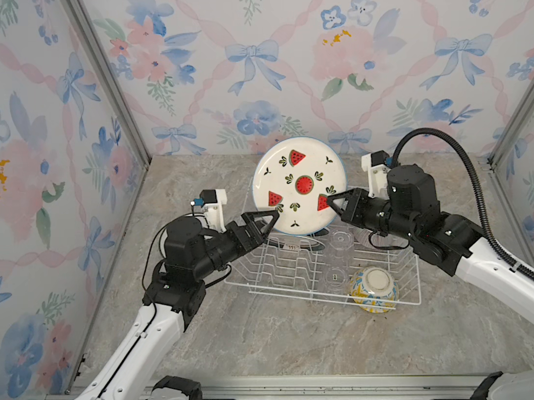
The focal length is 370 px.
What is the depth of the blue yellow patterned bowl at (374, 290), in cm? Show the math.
Physical size ≈ 11.1 cm
Edge pixels: (374, 266), (374, 314)
Size in pixels = 314 − 266 = 48 px
Distance from the camera = focal length × physical size / size in pixels = 370 × 11.1 / 48 = 85.6 cm
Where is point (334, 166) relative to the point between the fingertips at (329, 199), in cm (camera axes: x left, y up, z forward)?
-1.0, 6.7, 0.0
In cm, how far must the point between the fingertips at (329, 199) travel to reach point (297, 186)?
7.3
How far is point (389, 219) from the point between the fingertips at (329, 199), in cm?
15.9
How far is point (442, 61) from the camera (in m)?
0.99
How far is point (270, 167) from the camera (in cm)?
77.9
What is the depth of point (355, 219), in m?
0.64
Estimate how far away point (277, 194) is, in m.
0.77
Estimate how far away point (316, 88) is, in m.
1.06
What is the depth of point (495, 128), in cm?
116.6
